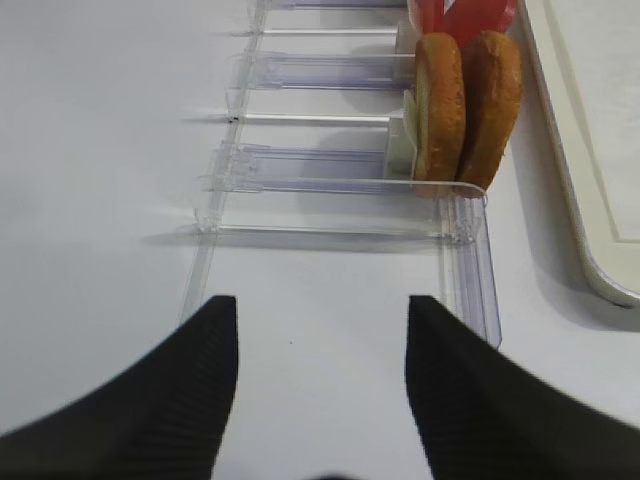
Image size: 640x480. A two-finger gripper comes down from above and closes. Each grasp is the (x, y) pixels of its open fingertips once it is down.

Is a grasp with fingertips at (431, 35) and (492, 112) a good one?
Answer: No

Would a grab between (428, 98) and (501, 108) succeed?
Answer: No

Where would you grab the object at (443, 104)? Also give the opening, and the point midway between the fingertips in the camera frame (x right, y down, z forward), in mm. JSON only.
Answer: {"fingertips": [[397, 93], [534, 114]], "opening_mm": 77, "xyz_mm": [82, -65, 282]}

